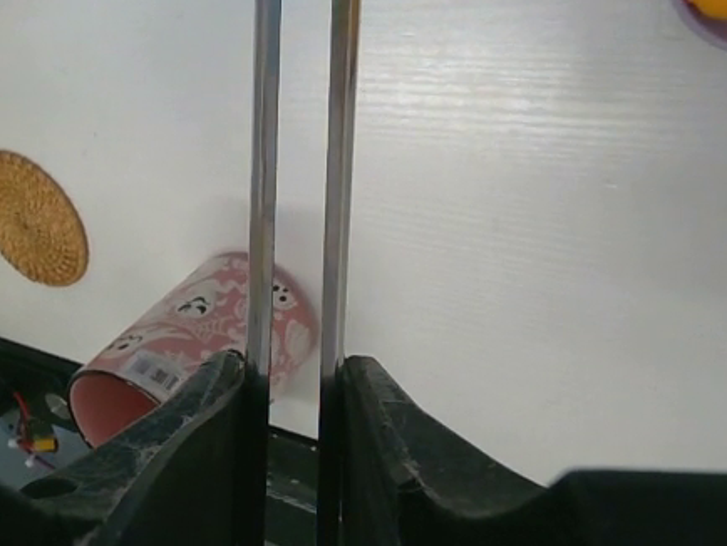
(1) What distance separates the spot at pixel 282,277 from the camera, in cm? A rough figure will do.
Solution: Around 37 cm.
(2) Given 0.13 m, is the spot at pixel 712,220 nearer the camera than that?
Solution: No.
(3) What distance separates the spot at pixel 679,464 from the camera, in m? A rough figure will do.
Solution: Around 0.34 m.
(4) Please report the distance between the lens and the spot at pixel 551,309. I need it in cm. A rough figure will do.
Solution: Around 32 cm.
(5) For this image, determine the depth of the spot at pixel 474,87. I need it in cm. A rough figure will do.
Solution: Around 28 cm.
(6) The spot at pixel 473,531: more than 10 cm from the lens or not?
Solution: No.
